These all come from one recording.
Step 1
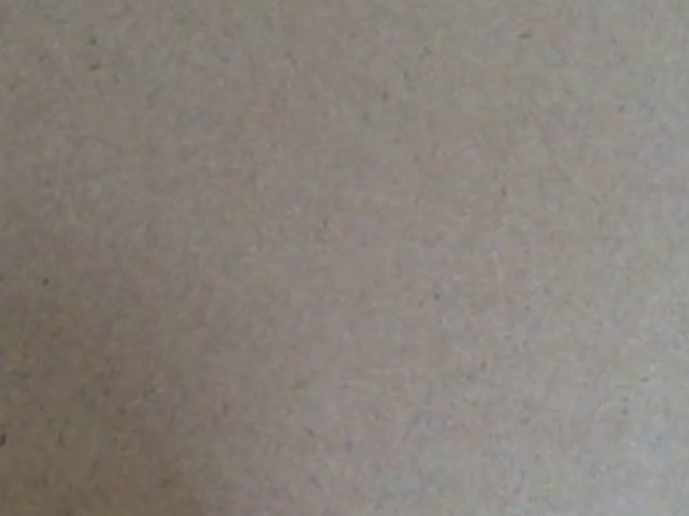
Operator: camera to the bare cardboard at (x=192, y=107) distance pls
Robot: 0.089 metres.
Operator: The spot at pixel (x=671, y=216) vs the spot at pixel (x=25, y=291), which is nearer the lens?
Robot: The spot at pixel (x=25, y=291).
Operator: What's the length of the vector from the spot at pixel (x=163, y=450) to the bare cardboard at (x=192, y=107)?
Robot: 0.029 metres.
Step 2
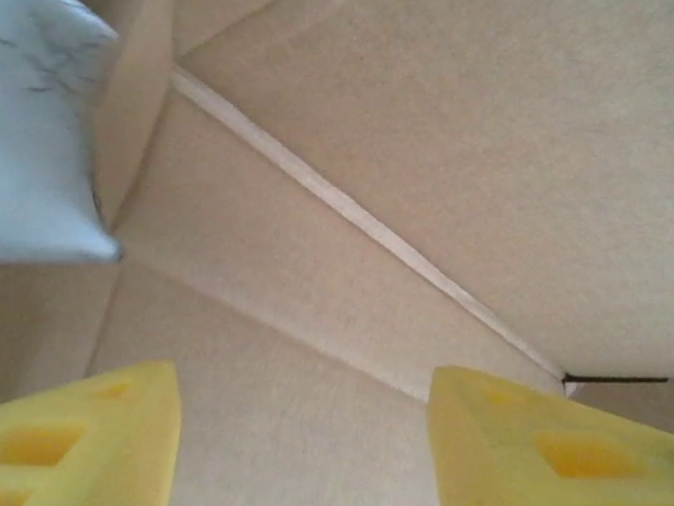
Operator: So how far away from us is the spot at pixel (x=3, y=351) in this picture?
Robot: 0.100 metres.
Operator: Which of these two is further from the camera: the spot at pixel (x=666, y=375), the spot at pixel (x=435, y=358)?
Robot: The spot at pixel (x=666, y=375).
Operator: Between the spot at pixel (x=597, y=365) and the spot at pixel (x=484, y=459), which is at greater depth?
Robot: The spot at pixel (x=597, y=365).
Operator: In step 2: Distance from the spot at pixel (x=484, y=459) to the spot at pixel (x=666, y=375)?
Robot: 0.254 metres.
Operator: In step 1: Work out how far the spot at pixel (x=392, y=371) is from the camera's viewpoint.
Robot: 0.100 metres.
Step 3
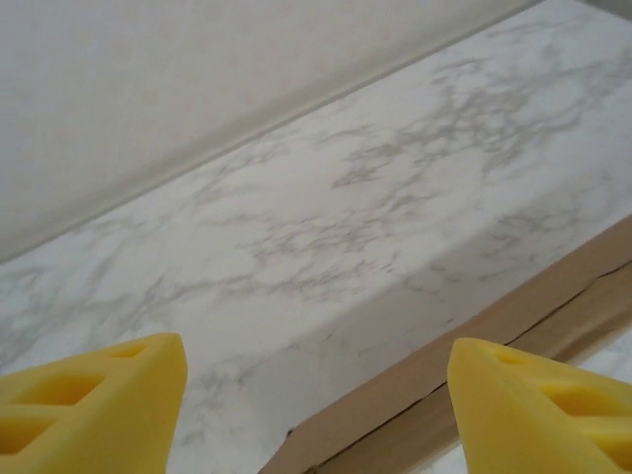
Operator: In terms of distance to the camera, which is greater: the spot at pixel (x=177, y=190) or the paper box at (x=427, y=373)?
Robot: The spot at pixel (x=177, y=190).
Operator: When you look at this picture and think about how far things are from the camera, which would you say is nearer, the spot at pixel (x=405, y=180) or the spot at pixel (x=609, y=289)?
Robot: The spot at pixel (x=609, y=289).
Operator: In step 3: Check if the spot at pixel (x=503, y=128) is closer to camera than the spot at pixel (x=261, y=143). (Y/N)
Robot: Y.
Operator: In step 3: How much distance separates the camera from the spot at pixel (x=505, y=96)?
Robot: 0.573 metres.
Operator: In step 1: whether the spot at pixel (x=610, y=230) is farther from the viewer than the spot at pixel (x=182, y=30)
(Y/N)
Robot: Y.
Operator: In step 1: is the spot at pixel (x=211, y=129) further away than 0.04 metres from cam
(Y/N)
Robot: Y.
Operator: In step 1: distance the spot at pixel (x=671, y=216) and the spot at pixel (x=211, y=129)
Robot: 0.055 metres.
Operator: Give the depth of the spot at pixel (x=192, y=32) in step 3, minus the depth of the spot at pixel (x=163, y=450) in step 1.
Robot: 0.416 metres.
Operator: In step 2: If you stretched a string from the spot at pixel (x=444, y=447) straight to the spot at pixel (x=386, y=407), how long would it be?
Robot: 0.101 metres.
